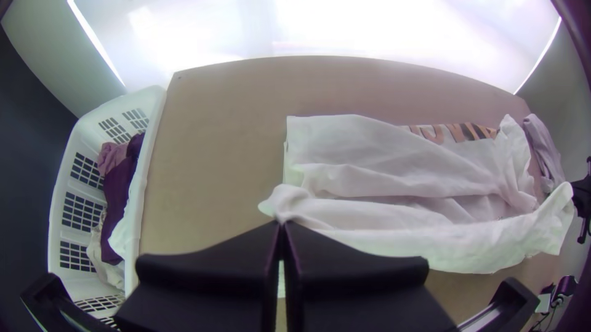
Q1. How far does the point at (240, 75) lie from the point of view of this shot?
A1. Close to 38.7 cm.

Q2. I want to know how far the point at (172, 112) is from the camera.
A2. Its depth is about 36.5 cm.

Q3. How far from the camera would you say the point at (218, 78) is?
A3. The camera is 39.1 cm from the point at (218, 78).

